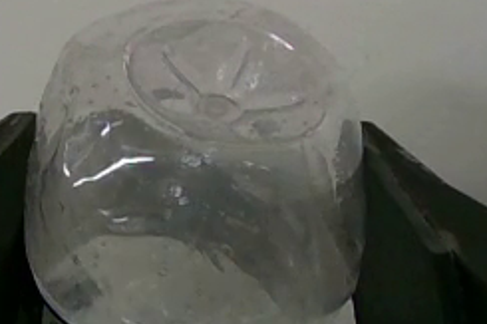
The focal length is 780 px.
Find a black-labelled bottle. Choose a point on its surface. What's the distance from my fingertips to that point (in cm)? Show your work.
Where the fingertips would meet: at (191, 140), depth ~ 14.9 cm
Black-labelled bottle: at (195, 205), depth ~ 11.2 cm
Forward = object depth - fingertip depth = 11.2 - 14.9 = -3.7 cm
Right of the fingertips ~ 0.2 cm
Down from the fingertips ~ 0.5 cm
Total distance = sqrt(forward**2 + right**2 + down**2) = sqrt((-3.7)**2 + 0.2**2 + 0.5**2) = 3.7 cm
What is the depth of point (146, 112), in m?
0.115
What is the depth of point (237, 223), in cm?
11.2
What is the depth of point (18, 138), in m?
0.136
